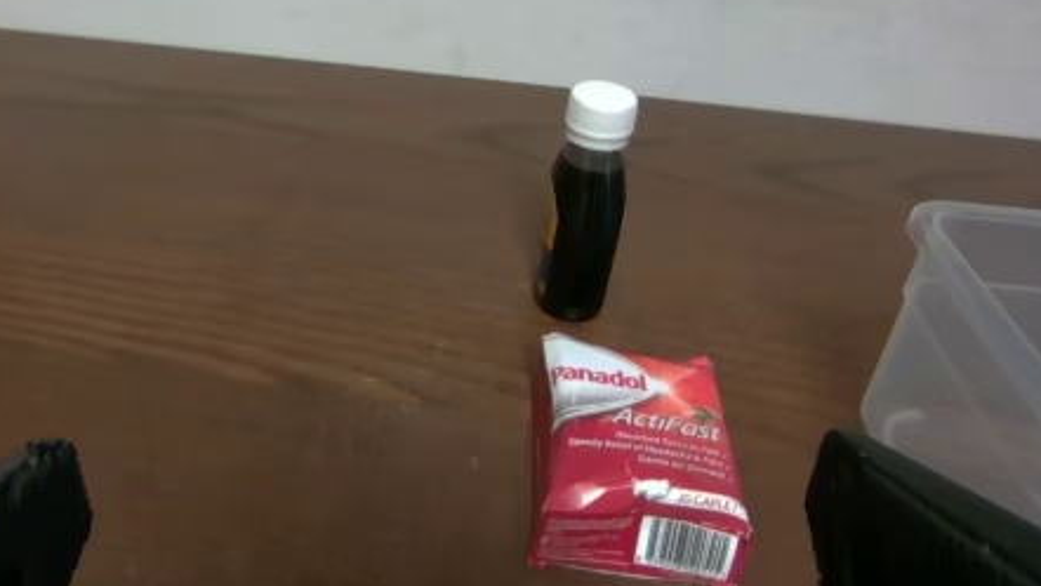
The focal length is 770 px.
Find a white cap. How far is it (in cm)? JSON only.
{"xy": [604, 104], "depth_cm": 31.9}
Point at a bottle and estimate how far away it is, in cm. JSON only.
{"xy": [573, 271], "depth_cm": 35.6}
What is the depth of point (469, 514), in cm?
28.0
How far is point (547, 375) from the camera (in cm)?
29.8
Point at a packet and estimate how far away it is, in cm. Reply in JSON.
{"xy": [641, 497], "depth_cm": 24.9}
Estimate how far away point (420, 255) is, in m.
0.412
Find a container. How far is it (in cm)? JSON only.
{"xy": [1023, 389], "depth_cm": 22.2}
